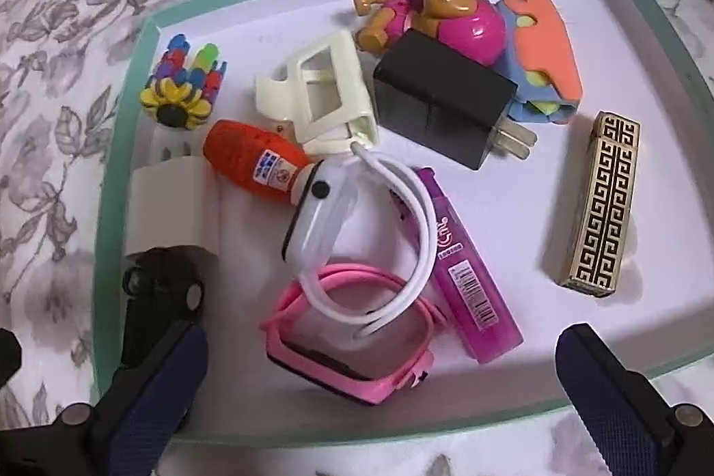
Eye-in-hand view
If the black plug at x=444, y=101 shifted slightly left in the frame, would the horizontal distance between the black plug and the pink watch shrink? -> Yes
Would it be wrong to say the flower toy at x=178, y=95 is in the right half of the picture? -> Yes
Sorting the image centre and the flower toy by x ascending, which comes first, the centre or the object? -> The object
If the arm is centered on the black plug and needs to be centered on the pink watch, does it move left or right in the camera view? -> Left
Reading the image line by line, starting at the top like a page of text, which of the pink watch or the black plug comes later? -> The pink watch
